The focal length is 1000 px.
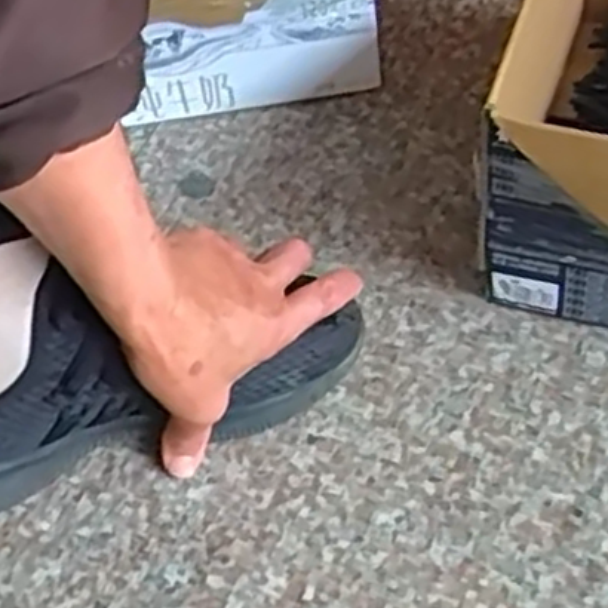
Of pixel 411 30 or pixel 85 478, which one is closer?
pixel 85 478

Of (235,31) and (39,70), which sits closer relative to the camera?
(39,70)

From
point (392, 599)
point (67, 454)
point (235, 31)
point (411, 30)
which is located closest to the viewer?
point (392, 599)

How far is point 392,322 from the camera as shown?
0.561m

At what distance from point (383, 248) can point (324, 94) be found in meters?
0.152

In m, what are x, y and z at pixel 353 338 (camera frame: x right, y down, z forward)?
(0.026, 0.018, 0.524)

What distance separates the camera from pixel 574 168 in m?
0.447

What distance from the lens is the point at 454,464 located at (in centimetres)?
49.8

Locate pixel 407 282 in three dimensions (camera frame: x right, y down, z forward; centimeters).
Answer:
(6.0, -1.3, 57.6)

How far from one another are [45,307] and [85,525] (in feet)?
0.399

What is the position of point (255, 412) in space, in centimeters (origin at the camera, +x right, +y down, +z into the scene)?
(-2.4, 5.5, 51.7)

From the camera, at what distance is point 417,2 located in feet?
2.457

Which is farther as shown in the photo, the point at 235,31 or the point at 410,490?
the point at 235,31

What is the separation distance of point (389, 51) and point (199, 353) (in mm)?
353

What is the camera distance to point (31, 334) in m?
0.458

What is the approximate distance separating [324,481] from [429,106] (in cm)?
29.3

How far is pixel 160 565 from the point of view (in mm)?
491

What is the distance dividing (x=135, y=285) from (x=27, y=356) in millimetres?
79

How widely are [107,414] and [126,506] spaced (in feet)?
0.168

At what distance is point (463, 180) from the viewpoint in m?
0.617

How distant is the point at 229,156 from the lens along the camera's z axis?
0.670 m

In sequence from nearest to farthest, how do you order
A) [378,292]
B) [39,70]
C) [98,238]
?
[39,70] → [98,238] → [378,292]

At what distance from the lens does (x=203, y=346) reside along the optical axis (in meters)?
0.457
